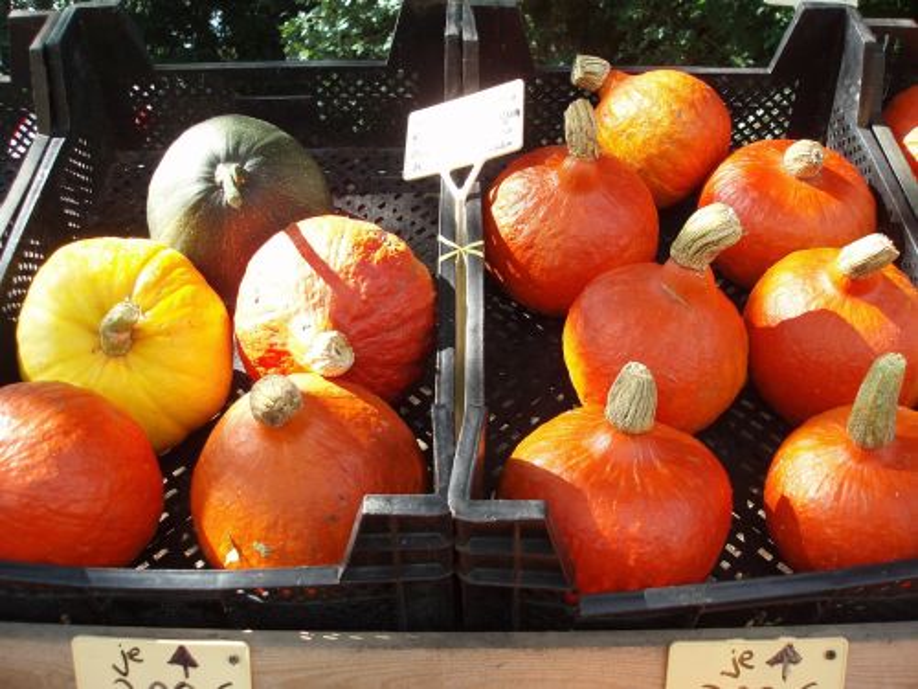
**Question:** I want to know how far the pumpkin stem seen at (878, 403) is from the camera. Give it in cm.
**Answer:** 102.7 centimeters

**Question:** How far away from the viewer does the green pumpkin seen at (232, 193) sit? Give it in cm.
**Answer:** 123.1 centimeters

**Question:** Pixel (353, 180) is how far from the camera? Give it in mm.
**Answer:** 1458 millimeters

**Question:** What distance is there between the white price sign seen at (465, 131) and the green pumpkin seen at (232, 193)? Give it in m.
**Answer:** 0.201 meters

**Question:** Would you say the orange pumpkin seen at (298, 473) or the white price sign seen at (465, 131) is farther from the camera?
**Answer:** the white price sign

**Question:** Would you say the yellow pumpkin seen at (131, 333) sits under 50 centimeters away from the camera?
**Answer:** nope

